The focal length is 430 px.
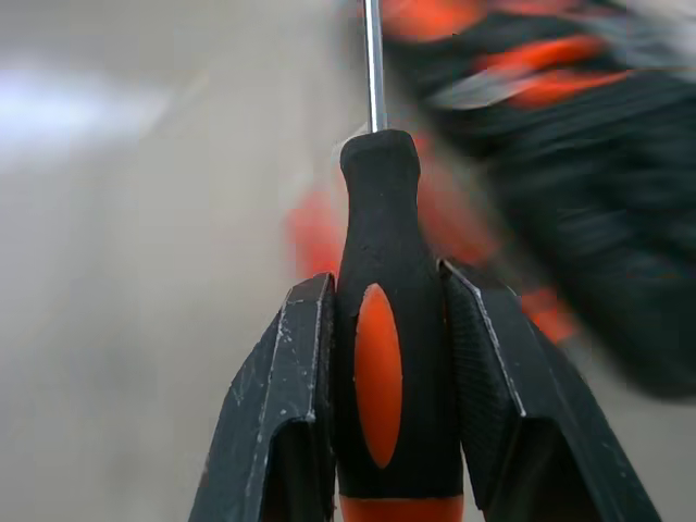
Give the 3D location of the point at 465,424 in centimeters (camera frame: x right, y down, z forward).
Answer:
(1.9, 2.7, 6.9)

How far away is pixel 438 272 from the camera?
0.290ft

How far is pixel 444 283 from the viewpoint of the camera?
0.086 m

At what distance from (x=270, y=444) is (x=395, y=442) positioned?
2.4 cm

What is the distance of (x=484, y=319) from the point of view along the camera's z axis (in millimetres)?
67

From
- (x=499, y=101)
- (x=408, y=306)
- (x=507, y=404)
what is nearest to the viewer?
(x=507, y=404)

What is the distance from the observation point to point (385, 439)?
7.0 centimetres

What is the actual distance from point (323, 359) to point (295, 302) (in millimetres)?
14

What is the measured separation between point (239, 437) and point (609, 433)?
0.158ft

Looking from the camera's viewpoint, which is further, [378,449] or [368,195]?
[368,195]

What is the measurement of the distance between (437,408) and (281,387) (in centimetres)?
2.8

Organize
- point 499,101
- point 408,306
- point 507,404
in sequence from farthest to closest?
point 499,101 > point 408,306 > point 507,404

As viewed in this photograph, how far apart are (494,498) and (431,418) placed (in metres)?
0.014

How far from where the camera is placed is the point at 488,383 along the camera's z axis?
0.061 meters

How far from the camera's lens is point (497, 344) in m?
0.063

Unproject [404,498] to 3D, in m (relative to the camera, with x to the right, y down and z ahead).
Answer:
(0.009, 0.038, 0.069)

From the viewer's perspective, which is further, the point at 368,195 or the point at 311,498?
the point at 368,195

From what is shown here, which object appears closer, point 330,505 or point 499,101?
point 330,505

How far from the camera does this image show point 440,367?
7.5 centimetres

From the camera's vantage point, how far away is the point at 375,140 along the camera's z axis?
0.343ft

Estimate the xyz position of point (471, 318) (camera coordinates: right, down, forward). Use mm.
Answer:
(20, 9, 70)

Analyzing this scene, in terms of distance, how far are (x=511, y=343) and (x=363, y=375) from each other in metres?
0.025

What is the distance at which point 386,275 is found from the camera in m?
0.081
